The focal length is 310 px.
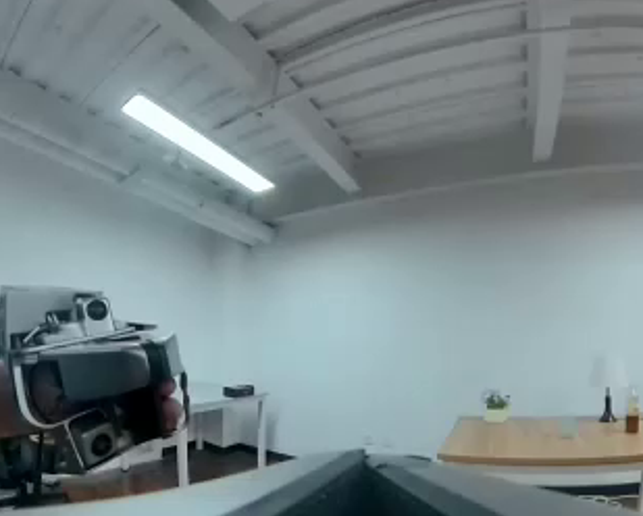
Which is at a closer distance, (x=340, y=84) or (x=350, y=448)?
(x=340, y=84)

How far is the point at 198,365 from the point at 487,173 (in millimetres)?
3413

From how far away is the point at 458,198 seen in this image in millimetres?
2494

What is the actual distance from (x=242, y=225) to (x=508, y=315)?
2.536 m

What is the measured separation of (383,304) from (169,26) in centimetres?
240.7

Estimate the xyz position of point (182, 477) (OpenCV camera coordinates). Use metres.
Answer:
(-1.029, 1.511, 1.848)

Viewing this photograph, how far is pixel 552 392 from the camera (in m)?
1.743

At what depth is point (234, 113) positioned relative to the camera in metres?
2.438

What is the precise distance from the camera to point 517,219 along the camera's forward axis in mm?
2197

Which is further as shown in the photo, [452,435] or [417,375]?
[417,375]

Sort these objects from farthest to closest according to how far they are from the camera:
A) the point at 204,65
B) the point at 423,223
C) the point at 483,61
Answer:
the point at 423,223 > the point at 204,65 > the point at 483,61

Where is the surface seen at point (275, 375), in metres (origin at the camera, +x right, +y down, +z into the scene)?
(-0.475, 1.166, 3.020)

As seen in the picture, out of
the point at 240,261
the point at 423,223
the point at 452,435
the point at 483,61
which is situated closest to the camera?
the point at 452,435

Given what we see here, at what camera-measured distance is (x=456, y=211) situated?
2.477 metres

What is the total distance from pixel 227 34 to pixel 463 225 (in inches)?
83.27

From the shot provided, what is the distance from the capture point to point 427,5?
4.761 feet

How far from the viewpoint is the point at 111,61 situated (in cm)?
183.2

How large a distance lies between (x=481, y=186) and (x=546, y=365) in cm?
151.0

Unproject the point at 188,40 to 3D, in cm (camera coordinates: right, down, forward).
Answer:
(-73.8, -118.8, 153.0)

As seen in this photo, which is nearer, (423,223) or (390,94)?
(390,94)

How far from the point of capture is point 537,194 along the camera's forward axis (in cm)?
215.1

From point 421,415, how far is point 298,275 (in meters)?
1.752

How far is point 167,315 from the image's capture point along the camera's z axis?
3.121 m
